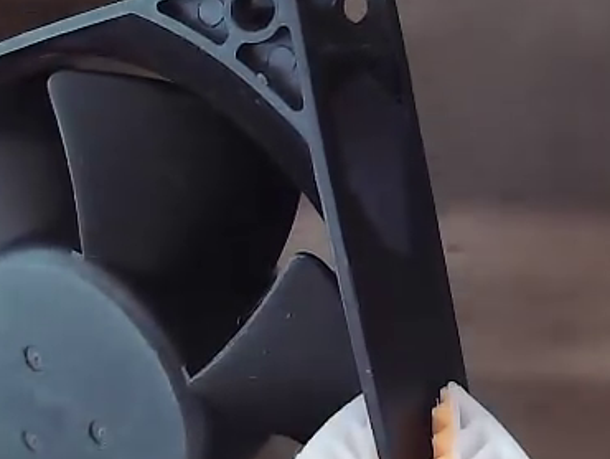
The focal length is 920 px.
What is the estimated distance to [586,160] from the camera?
17.9cm

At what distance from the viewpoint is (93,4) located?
20.6cm

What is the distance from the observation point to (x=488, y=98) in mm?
186

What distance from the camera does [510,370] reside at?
189mm

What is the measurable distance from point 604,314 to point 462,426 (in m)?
0.069

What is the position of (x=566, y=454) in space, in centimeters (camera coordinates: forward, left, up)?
(18.5, -5.6, -4.8)

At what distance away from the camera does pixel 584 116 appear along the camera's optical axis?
0.585 feet

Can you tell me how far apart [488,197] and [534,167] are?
0.012 m

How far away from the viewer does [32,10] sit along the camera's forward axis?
19.6 centimetres

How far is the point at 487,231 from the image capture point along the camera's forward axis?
0.188 m

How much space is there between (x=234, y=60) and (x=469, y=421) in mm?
60

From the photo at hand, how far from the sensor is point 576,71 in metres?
0.178

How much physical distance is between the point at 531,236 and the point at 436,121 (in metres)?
0.032

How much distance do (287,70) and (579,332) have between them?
101 mm

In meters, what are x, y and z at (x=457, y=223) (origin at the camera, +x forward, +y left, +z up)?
(0.191, -0.032, 0.001)

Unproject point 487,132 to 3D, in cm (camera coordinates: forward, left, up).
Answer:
(18.7, -3.8, 2.0)

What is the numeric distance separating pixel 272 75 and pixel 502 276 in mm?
93

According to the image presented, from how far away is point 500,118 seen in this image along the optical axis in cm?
18.5
